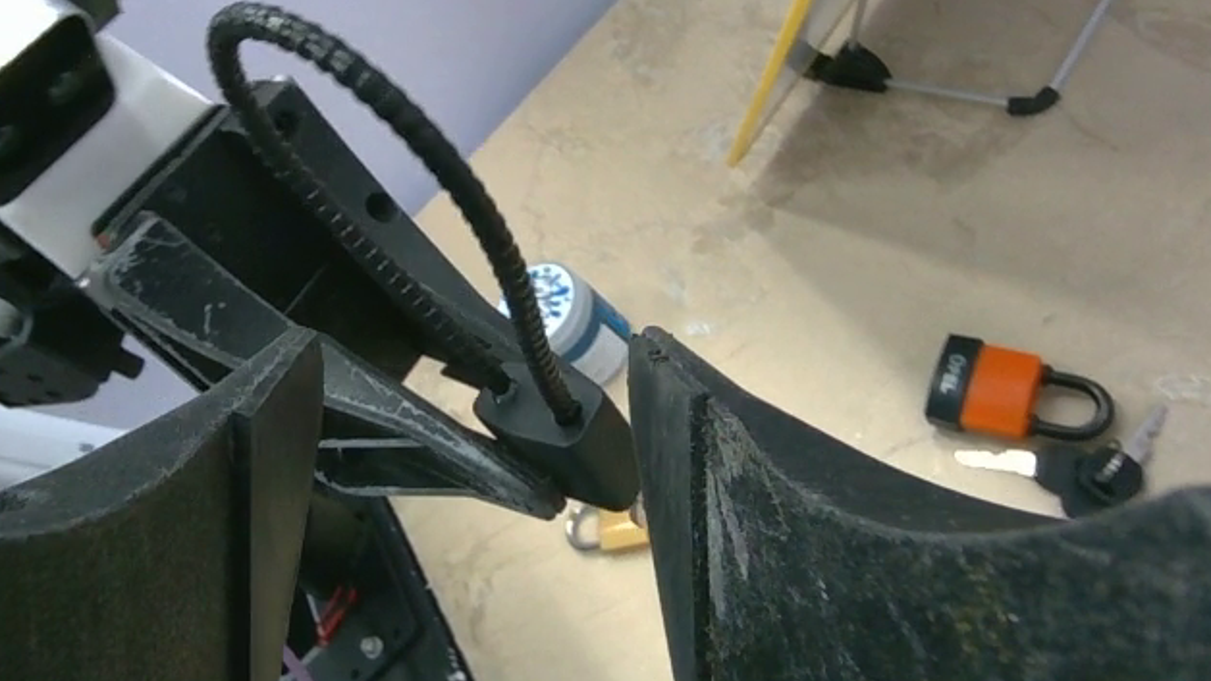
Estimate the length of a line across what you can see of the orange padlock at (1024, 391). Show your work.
Real span ≈ 4.0 cm
Edge pixels: (1013, 438), (1033, 356)
Apparent span = √((1033 - 1013)² + (438 - 356)²) = 84 px
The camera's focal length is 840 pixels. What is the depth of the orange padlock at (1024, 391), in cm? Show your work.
Distance from the camera = focal length × real span / apparent span = 840 × 4.0 / 84 = 40.0 cm
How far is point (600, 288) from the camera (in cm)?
60.6
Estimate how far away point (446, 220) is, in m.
0.759
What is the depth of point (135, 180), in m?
0.217
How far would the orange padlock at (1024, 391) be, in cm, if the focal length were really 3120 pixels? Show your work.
Distance from the camera = focal length × real span / apparent span = 3120 × 4.0 / 84 = 148.6 cm
